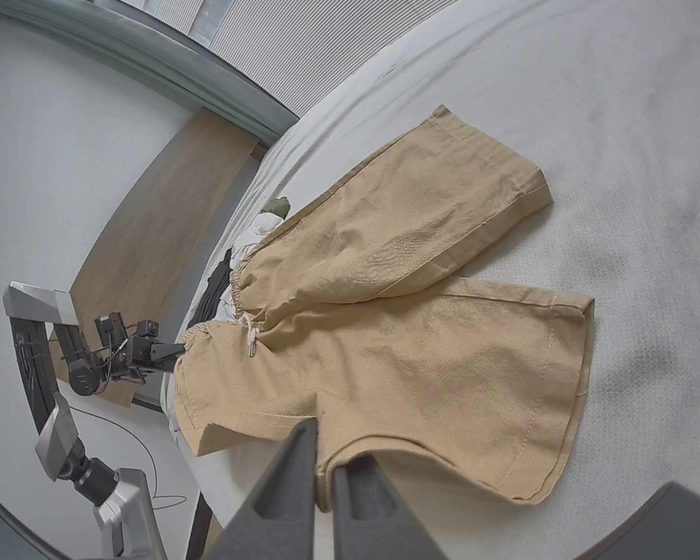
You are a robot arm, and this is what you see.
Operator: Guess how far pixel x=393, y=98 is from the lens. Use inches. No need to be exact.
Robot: 17 inches
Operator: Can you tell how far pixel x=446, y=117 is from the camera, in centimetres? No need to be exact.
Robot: 29 centimetres
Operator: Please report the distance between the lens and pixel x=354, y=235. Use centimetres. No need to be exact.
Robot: 28 centimetres
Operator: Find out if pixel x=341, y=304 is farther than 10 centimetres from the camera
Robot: Yes
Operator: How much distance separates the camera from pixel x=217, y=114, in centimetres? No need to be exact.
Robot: 117 centimetres
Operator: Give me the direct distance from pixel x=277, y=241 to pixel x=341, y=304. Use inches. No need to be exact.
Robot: 9 inches
